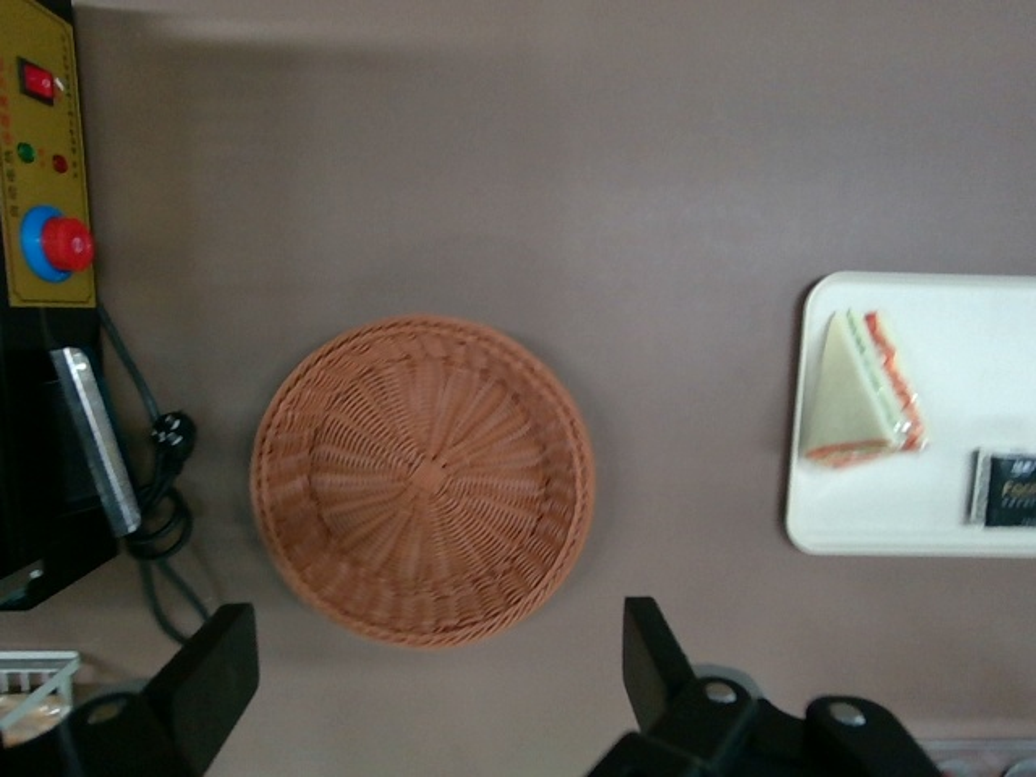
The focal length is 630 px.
> Compared with the right side of the image, does the left side show more or less of the red button at (67, 238)?
more
> Compared with the spot now at the image centre, does the sandwich slip out of the picture later or earlier when the camera turns left?
earlier
> From the camera's angle, does the red button at (67, 238) head right if it's pushed away from the sandwich?
no
